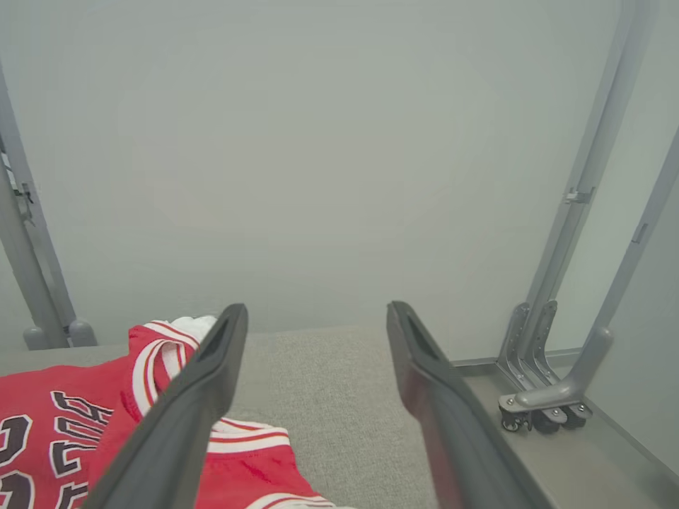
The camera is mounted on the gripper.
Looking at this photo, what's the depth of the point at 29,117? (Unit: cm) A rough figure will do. 49 cm.
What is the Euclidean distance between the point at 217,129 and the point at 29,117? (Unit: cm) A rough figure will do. 27 cm.
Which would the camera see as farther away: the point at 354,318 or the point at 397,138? The point at 354,318.
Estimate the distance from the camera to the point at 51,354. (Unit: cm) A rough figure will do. 36 cm.
